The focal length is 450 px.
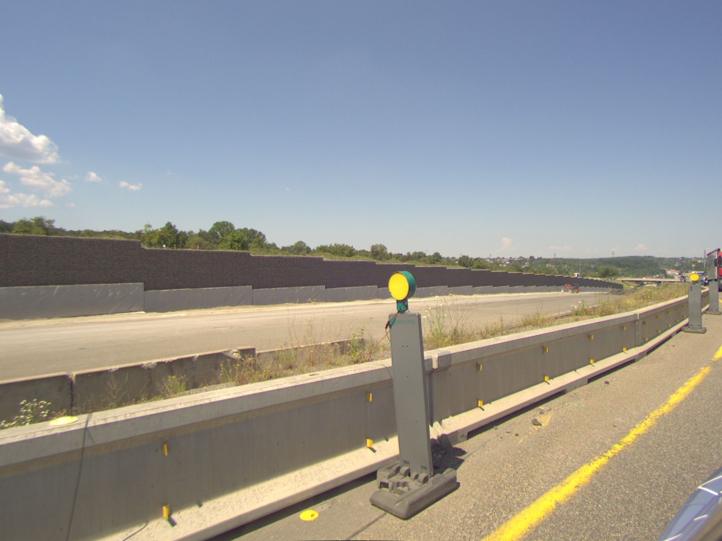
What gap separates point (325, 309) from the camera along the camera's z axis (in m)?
35.9

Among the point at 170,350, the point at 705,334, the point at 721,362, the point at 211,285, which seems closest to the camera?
the point at 721,362

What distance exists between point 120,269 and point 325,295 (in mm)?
21680

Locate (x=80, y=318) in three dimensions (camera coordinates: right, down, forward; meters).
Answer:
(-16.45, 2.69, 25.92)

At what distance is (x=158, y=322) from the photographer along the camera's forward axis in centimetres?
2465

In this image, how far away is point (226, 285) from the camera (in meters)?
38.4

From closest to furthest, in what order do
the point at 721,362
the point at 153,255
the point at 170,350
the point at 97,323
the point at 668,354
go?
the point at 721,362 < the point at 668,354 < the point at 170,350 < the point at 97,323 < the point at 153,255

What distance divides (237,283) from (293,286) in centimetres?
657

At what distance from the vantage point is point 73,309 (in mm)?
28654

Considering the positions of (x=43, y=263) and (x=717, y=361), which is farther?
(x=43, y=263)

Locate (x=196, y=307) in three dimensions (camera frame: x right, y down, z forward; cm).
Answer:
(-1319, 285, 3577)

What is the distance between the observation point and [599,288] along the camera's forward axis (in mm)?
19309

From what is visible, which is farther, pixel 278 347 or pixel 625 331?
pixel 278 347

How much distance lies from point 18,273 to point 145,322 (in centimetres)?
939

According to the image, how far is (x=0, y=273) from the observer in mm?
25806

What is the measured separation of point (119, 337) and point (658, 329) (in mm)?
18155

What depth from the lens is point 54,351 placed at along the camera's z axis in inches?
576

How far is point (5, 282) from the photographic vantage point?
25964mm

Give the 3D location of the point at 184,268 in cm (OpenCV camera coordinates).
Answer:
(-1399, -17, 3526)

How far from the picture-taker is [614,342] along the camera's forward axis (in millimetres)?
7209

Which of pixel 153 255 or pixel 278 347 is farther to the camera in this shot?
pixel 153 255

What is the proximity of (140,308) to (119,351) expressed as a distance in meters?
19.2

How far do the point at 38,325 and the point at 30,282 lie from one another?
5.59 meters
